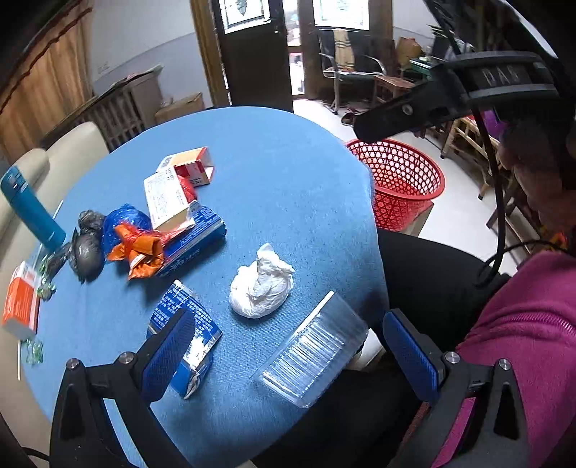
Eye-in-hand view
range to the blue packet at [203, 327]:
17 cm
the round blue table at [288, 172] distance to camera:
32 cm
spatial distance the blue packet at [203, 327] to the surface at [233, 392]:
6 cm
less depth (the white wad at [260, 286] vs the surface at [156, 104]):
the white wad at [260, 286]
